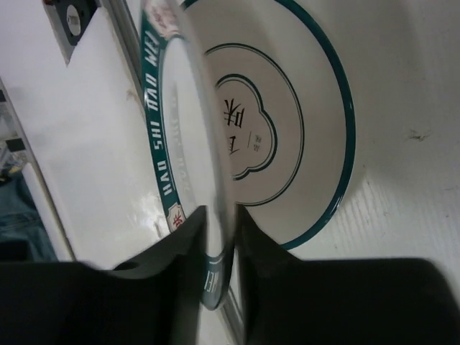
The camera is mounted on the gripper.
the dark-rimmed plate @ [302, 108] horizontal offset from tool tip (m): right by 0.05
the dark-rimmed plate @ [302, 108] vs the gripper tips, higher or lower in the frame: higher
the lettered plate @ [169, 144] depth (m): 0.24
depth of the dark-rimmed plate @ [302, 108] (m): 0.17
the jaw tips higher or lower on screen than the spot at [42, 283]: higher
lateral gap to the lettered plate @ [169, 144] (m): left by 0.05
